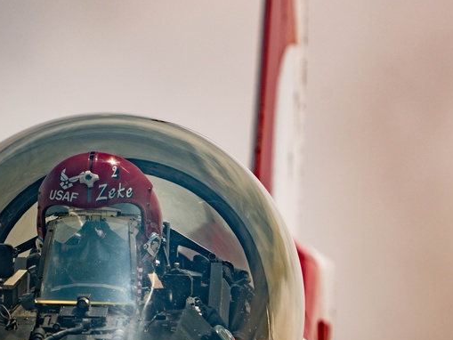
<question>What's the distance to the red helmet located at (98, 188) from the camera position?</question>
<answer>2.00 m</answer>
